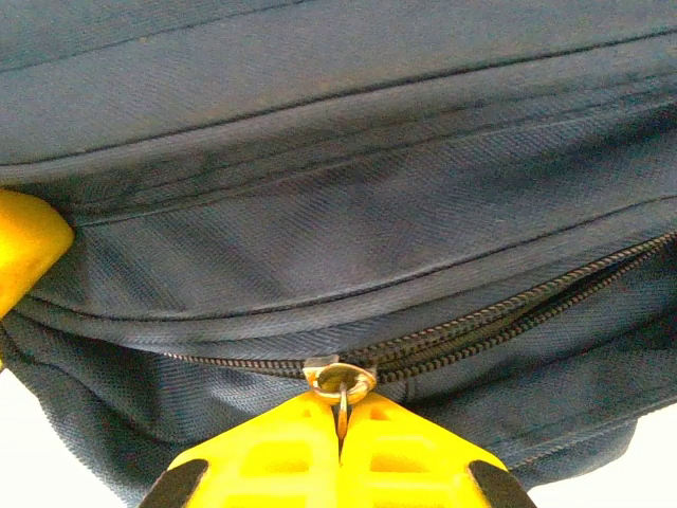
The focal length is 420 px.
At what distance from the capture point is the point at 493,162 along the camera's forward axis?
3.22 inches

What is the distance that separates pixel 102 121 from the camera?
0.262 ft

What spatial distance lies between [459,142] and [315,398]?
60mm

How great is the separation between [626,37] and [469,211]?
0.039 meters

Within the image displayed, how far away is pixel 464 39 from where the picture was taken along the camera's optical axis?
0.071 m

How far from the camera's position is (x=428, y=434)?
7.2 cm

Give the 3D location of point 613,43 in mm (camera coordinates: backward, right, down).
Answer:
(-72, 48, -37)

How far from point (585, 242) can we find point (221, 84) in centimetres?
8.1

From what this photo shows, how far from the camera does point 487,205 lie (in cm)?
8.4

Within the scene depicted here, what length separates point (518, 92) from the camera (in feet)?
0.244

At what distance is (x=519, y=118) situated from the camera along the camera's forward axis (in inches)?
3.07

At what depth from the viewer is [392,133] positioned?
3.06 inches

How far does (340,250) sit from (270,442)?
0.039 meters

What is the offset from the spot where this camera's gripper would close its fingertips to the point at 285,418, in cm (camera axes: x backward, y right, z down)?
(1.5, -1.1, -0.6)

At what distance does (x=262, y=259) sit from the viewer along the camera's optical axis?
89 mm

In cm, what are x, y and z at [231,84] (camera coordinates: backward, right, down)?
(-7.6, -2.0, -3.2)

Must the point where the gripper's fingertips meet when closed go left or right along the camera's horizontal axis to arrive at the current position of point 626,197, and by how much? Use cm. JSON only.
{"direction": "right", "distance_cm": 6.1}

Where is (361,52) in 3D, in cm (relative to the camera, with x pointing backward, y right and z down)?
(-7.2, 0.4, -3.6)

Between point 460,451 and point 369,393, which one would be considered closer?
point 460,451

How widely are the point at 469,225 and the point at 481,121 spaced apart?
0.021m

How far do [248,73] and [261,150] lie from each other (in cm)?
1.4

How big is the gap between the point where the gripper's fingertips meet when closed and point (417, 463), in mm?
26
